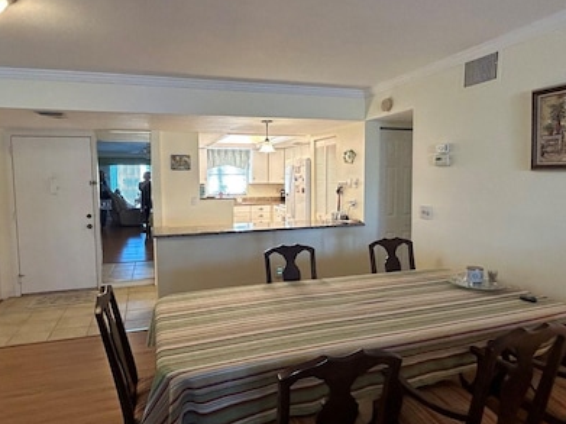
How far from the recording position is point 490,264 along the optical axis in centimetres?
294

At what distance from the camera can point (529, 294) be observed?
237 cm

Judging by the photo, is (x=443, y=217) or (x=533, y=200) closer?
(x=533, y=200)

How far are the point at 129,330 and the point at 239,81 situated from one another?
105 inches

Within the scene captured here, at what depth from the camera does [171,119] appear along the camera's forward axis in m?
3.89

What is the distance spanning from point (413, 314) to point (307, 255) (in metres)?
2.21

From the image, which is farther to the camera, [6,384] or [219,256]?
[219,256]

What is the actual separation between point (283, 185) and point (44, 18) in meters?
6.66

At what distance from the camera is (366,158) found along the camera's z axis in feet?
14.6

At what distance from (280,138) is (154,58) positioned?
12.4 ft

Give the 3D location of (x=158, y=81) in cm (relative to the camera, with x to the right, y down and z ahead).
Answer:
(-115, -120, 351)

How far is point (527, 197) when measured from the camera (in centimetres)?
264

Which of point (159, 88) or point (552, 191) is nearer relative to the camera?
point (552, 191)

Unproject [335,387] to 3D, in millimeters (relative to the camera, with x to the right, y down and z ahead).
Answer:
(159, 548, 1246)

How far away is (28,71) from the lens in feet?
10.3

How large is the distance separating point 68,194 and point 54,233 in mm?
525

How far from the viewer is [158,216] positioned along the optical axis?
5.45m

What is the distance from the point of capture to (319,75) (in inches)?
142

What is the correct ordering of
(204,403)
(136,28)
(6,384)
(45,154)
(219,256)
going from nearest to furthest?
(204,403) < (136,28) < (6,384) < (219,256) < (45,154)

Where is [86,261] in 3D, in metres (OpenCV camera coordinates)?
(-2.56, 0.63, 4.95)

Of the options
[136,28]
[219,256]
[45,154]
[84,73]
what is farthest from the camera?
[45,154]

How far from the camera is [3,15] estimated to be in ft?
6.82

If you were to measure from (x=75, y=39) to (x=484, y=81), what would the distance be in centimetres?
286
